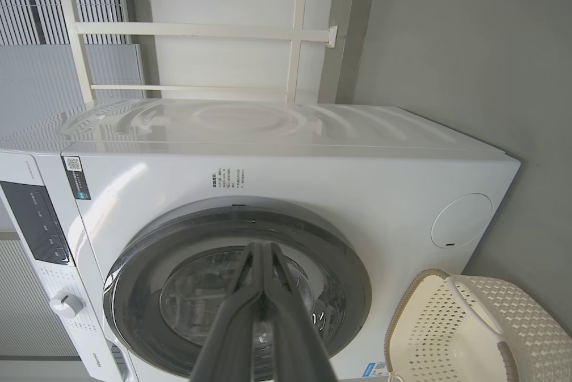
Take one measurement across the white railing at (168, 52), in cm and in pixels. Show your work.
True span ≈ 78.4 cm
Opposite edges: (72, 52), (299, 52)
Apparent span = 299 - 72 = 227 px
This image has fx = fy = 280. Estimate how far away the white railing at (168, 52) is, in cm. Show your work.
Depth = focal length · true span / apparent span = 280 · 78.4 / 227 = 96.7 cm
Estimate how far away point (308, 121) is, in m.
0.528
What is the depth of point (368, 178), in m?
0.393
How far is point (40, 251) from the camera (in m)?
0.449
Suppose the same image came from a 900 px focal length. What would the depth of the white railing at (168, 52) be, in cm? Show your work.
Depth = focal length · true span / apparent span = 900 · 78.4 / 227 = 310.8 cm
